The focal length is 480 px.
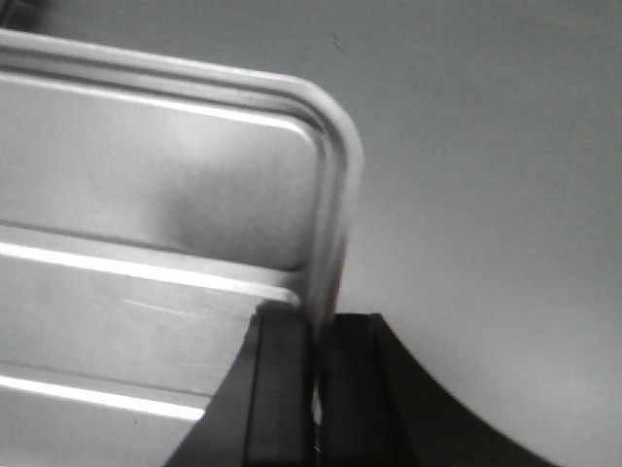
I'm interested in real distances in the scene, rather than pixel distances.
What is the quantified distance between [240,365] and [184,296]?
1.74 inches

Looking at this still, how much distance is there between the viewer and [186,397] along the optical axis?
0.467 ft

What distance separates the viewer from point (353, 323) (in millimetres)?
104

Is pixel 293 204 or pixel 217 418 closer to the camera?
pixel 217 418

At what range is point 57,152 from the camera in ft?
0.424

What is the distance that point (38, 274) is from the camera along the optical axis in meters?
0.132

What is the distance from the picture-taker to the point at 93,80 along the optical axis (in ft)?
0.399

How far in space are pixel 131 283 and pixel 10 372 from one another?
50mm

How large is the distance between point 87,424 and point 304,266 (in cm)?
8.6

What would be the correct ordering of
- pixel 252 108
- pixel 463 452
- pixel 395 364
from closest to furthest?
1. pixel 463 452
2. pixel 395 364
3. pixel 252 108

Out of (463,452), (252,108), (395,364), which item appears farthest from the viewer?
(252,108)

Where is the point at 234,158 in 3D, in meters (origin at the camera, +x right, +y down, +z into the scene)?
(-0.020, -0.015, 0.126)

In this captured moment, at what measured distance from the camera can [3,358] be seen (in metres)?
0.143

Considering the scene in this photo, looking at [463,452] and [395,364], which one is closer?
[463,452]

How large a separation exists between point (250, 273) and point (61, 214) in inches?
2.16

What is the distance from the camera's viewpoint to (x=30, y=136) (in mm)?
128

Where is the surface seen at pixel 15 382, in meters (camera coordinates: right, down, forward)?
(-0.088, 0.049, 0.144)

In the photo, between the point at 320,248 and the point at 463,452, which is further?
the point at 320,248

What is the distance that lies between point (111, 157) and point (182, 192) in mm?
21

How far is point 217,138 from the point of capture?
125mm

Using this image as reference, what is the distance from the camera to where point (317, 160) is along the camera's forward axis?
0.403 ft

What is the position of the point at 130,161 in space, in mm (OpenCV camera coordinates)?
(-48, -15, 129)

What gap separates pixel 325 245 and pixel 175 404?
6.9 cm
